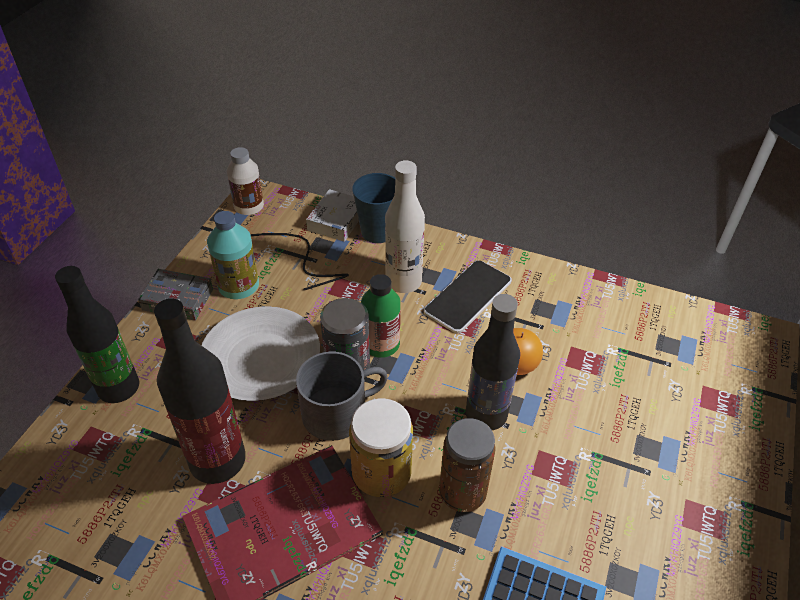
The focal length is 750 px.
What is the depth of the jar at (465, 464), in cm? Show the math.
Real span ~ 5.8 cm
Opposite edges: (442, 462), (491, 467)
Span in the image = sqrt((491 - 442)**2 + (467 - 462)**2) = 49 px
Depth = focal length * real span / span in the image = 750 * 5.8 / 49 = 88.8 cm
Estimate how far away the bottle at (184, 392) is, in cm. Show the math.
Real span ~ 7.2 cm
Opposite edges: (163, 400), (225, 380)
Span in the image = sqrt((225 - 163)**2 + (400 - 380)**2) = 65 px
Depth = focal length * real span / span in the image = 750 * 7.2 / 65 = 83.1 cm
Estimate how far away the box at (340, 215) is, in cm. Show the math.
Real span ~ 8.1 cm
Opposite edges: (314, 208), (358, 221)
Span in the image = sqrt((358 - 314)**2 + (221 - 208)**2) = 46 px
Depth = focal length * real span / span in the image = 750 * 8.1 / 46 = 132.1 cm
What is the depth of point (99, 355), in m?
0.991
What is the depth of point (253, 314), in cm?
116.0
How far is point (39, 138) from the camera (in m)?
2.115
